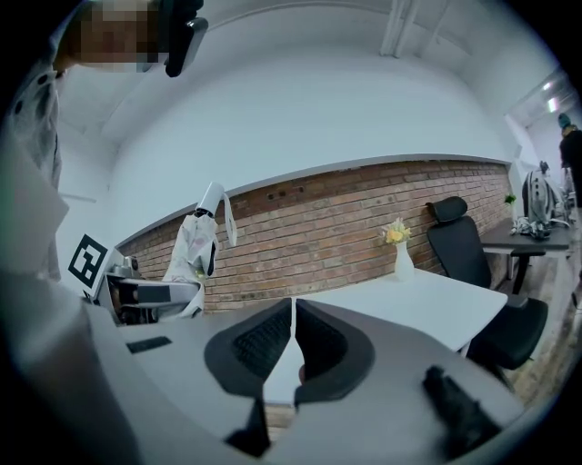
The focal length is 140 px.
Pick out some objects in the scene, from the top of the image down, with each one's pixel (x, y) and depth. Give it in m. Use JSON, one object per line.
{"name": "yellow flower bouquet", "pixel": [396, 232], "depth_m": 0.557}
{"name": "white folded umbrella", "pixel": [195, 249], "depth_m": 0.160}
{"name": "white vase", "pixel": [404, 265], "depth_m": 0.572}

